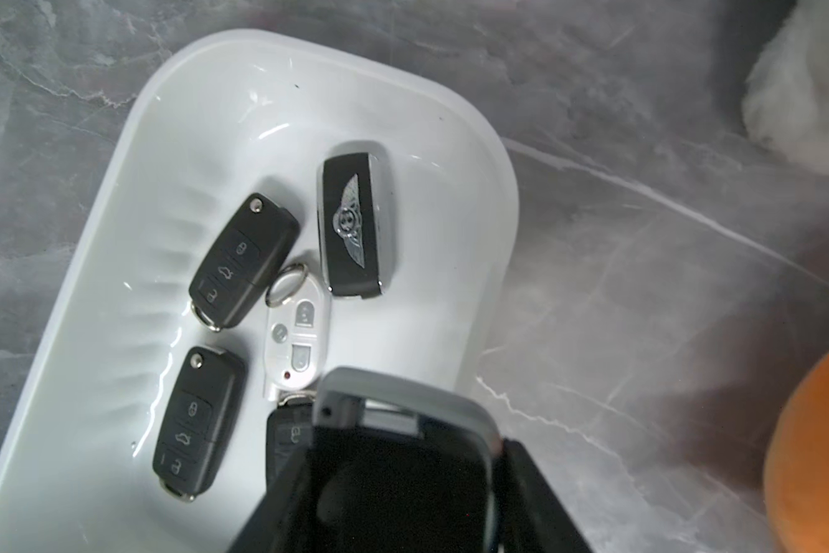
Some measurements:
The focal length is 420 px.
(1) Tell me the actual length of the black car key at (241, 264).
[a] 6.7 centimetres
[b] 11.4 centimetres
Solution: [a]
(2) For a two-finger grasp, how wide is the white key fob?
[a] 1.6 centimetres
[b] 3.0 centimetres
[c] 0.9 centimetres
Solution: [b]
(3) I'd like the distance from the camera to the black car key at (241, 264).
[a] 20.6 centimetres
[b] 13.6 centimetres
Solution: [a]
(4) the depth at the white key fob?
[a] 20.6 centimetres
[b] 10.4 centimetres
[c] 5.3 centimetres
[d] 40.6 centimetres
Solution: [a]
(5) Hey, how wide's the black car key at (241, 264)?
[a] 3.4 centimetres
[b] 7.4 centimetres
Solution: [a]
